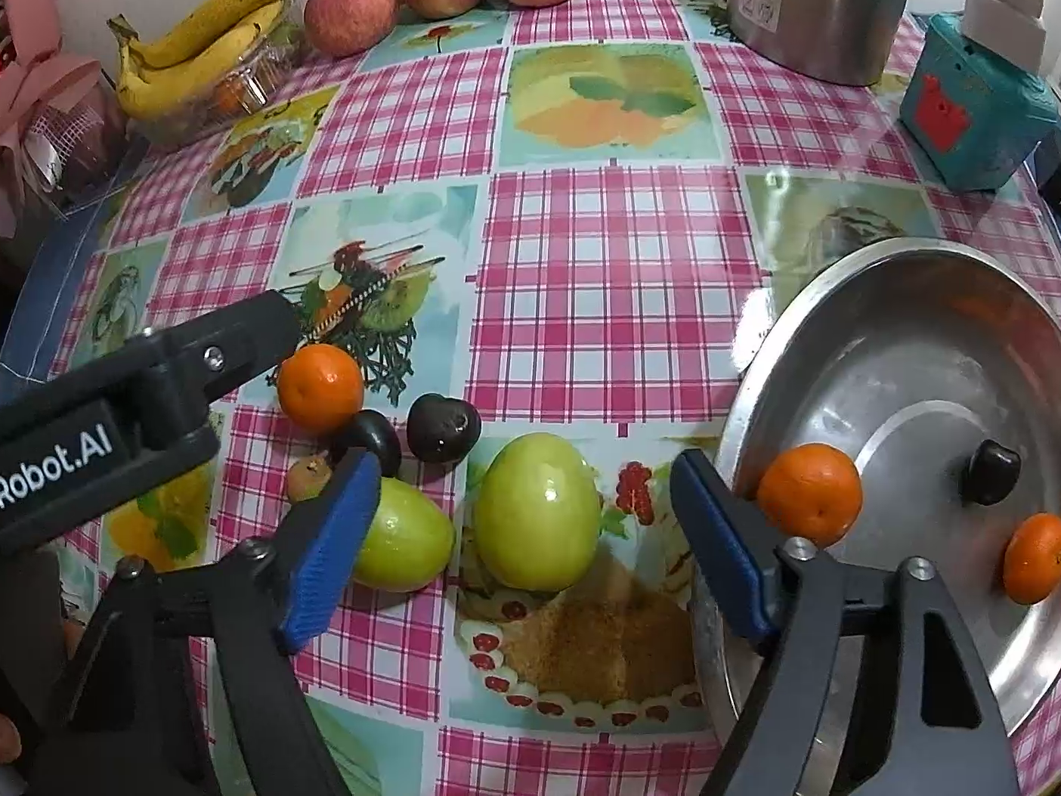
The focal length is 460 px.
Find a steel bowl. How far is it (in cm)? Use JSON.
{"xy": [916, 350], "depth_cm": 14.4}
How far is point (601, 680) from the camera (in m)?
0.12
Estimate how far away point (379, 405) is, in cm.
18.2
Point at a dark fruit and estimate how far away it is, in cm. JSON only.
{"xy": [441, 425], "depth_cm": 15.4}
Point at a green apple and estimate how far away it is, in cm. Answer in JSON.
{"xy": [538, 500], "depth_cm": 12.4}
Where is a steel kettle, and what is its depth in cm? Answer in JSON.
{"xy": [802, 16], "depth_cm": 18.8}
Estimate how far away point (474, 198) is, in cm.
21.6
